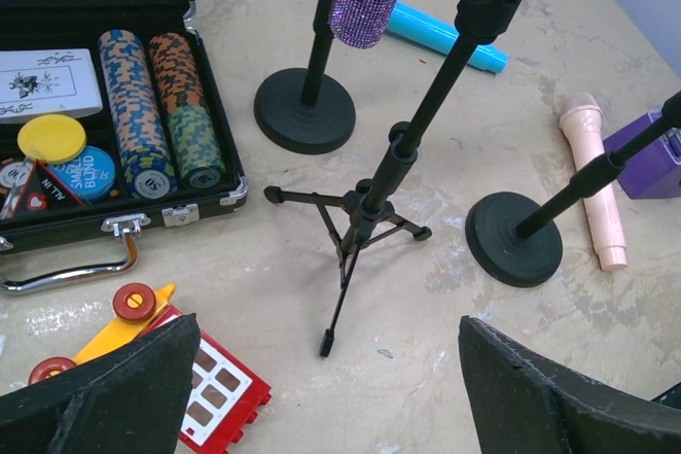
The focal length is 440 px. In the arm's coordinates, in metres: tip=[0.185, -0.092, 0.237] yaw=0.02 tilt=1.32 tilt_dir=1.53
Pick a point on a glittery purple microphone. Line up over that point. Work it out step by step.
Glittery purple microphone: at (347, 21)
Where the gripper would land: (270, 411)
Offset right in the image ~ 0.014 m
Offset up in the image ~ 0.210 m
Image right, in the arm's axes = (cos(yaw), sin(yaw)) = (cos(0.02), sin(0.02)) = (1.000, 0.020)
Image up, in the arm's axes = (-sin(yaw), cos(yaw)) = (-0.020, 1.000)
Move = offset right * image right + offset up * image up = 0.014 * (1.000, 0.020) + 0.210 * (-0.020, 1.000) = (0.010, 0.210) m
New position = tip + move = (0.185, -0.092) + (0.010, 0.210) = (0.195, 0.118) m
Length of the move = sqrt(0.010**2 + 0.210**2) = 0.210 m
Lined up before the move (within 0.02 m)? 0.210 >= 0.02, so no
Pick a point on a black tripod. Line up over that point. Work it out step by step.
Black tripod: at (486, 23)
Where the gripper would land: (270, 411)
Offset right in the image ~ 0.059 m
Offset up in the image ~ 0.127 m
Image right, in the arm's axes = (cos(yaw), sin(yaw)) = (cos(0.02), sin(0.02)) = (1.000, 0.020)
Image up, in the arm's axes = (-sin(yaw), cos(yaw)) = (-0.020, 1.000)
Move = offset right * image right + offset up * image up = 0.059 * (1.000, 0.020) + 0.127 * (-0.020, 1.000) = (0.056, 0.128) m
New position = tip + move = (0.185, -0.092) + (0.056, 0.128) = (0.241, 0.036) m
Length of the move = sqrt(0.056**2 + 0.128**2) = 0.140 m
Lined up before the move (within 0.02 m)? 0.140 >= 0.02, so no
